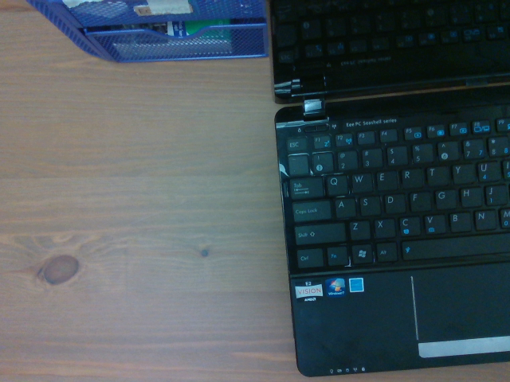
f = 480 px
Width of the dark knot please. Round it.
around 3cm
